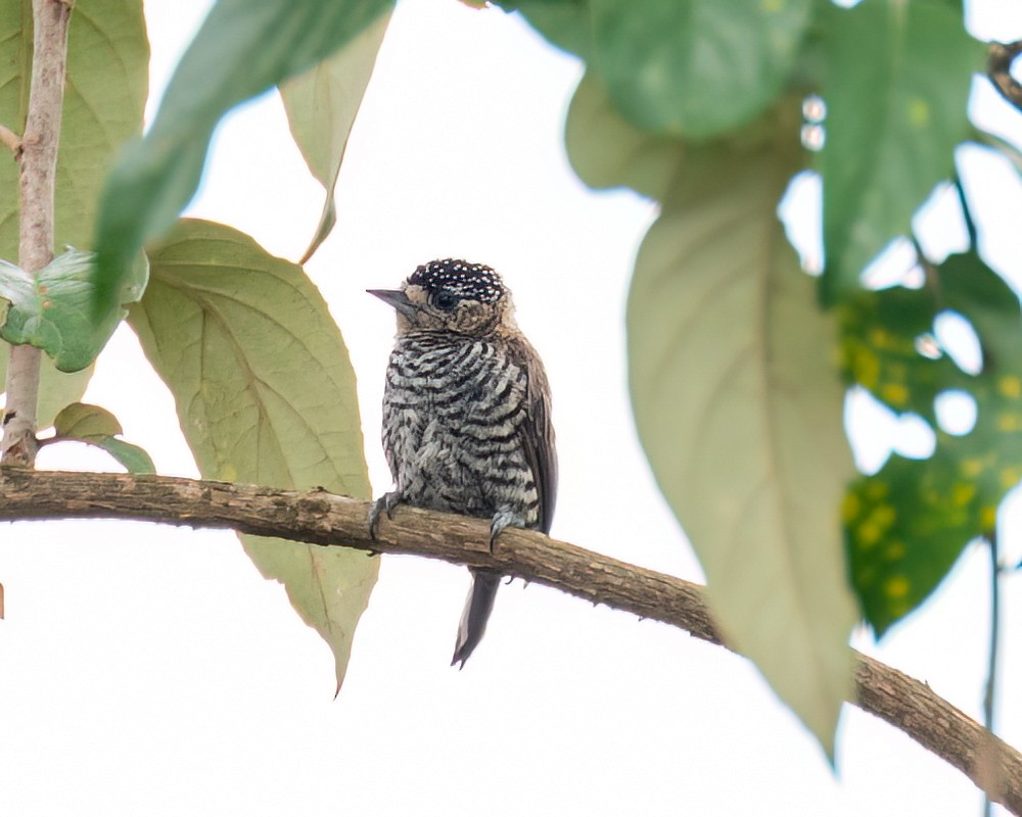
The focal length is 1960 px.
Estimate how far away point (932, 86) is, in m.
0.196
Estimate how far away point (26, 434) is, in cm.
28.6
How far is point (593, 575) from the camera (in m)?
0.306
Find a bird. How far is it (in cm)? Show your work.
Pixel: (465, 415)
Opposite edges: (447, 258), (462, 666)
Size in pixels = sqrt((462 - 447)**2 + (666 - 258)**2) = 408 px
Physical size ~ 8.8 cm
Distance from the camera = focal length * physical size / size in pixels = 1960 * 8.8 / 408 = 42.3 cm
